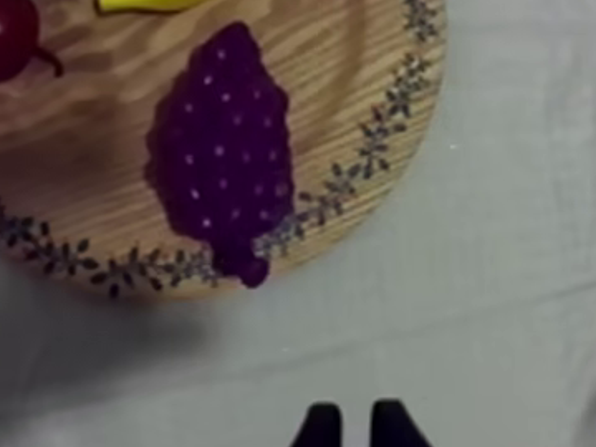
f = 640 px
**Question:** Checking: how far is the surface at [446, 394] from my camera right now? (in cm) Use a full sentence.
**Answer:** In camera coordinates, the surface at [446, 394] has a depth of 41.1 cm.

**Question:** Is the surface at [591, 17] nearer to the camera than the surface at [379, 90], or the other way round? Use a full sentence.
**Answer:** Comparing the surface at [379, 90] with the surface at [591, 17], the nearer to the camera is the surface at [379, 90].

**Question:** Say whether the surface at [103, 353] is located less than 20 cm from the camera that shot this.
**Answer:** no

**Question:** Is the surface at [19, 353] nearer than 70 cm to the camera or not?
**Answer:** yes

